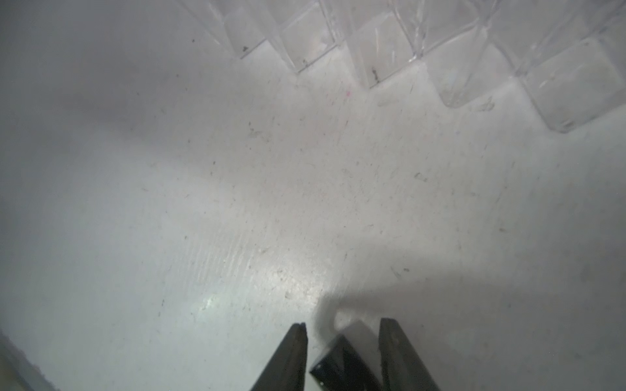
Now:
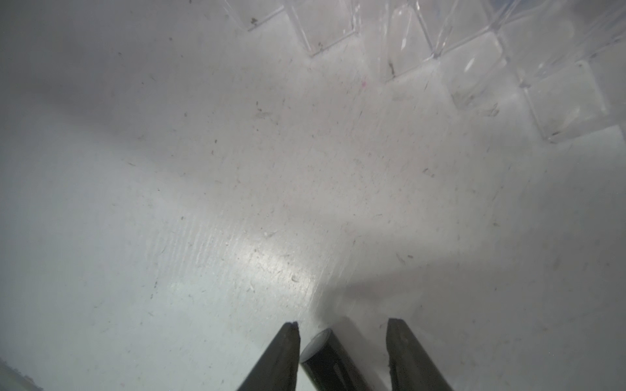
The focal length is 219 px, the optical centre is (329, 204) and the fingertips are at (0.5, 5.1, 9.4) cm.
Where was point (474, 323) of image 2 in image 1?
[487, 347]
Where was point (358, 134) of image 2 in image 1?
[345, 144]
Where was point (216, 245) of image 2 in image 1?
[214, 262]
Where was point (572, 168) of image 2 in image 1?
[591, 159]
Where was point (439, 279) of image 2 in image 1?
[441, 295]
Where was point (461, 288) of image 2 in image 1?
[467, 305]
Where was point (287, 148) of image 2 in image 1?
[278, 164]
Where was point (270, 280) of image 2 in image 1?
[264, 297]
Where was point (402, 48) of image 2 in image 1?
[383, 53]
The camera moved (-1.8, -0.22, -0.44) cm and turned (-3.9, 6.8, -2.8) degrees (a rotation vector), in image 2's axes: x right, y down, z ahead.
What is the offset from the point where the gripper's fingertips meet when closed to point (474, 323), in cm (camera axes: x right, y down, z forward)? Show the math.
Match in image 1: (487, 347)
Lens distortion: small
With the camera's turn undone = (487, 347) rotated by (3.9, -6.8, 2.8) degrees = (439, 324)
Disparity in x = 439 - 474 = -35 px
Pixels from centre = 439 - 329 = 110 px
Depth = (focal length * move right - pixels from centre * move ahead) / disparity = (219 * (-1.8) - 110 * (-0.44)) / (-35) = (-394.2 - (-48.4)) / (-35) = -345.8 / (-35) = 9.9 cm
Right of the camera ≈ 6.5 cm
Down from the camera ≈ 5.0 cm
From the fingertips = (right, down, depth) - fingertips = (6.5, 5.0, 9.9) - (0.5, 5.1, 9.4) = (6.0, -0.1, 0.5) cm
Would closing now pinch that exact spot? no
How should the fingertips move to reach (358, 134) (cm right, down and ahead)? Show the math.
Match in image 1: (345, 144)
Lens distortion: small
With the camera's turn undone = (345, 144) rotated by (3.9, -6.8, 2.8) degrees = (322, 128)
Disparity in x = 322 - 358 = -36 px
Pixels from centre = 322 - 329 = -7 px
Depth = (focal length * move right - pixels from centre * move ahead) / disparity = (219 * (-1.8) - (-7) * (-0.44)) / (-36) = (-394.2 - 3.08) / (-36) = -397.28 / (-36) = 11.0 cm
Right of the camera ≈ 1.5 cm
Down from the camera ≈ -3.3 cm
From the fingertips = (right, down, depth) - fingertips = (1.5, -3.3, 11.0) - (0.5, 5.1, 9.4) = (1.0, -8.4, 1.6) cm
Would closing now pinch that exact spot? no
